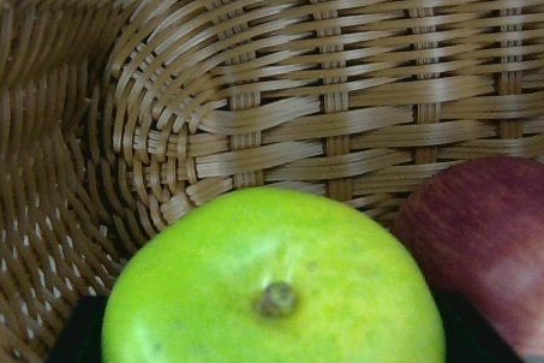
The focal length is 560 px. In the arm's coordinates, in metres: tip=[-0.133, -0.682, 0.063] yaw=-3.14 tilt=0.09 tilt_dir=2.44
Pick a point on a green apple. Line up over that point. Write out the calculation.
Green apple: pixel (275, 292)
Spot straight below the gripper: (247, 235)
Error right in the picture ~ -0.003 m
Error up in the picture ~ 0.023 m, after correcting for the viewing angle (in raw pixels, the point is below the landing spot)
Picture right, in the arm's axes = (cos(yaw), sin(yaw)) = (cos(-3.14), sin(-3.14)) = (-1.000, -0.002)
Picture up, in the arm's axes = (-sin(yaw), cos(yaw)) = (0.002, -1.000)
Move = error right * picture right + error up * picture up = -0.003 * (-1.000, -0.002) + 0.023 * (0.002, -1.000) = (0.003, -0.023) m
New position = tip + move = (-0.133, -0.682) + (0.003, -0.023) = (-0.130, -0.705) m
Length of the move = sqrt(0.003**2 + (-0.023)**2) = 0.023 m
Lined up before the move (within 0.02 m)? 0.023 >= 0.02, so no
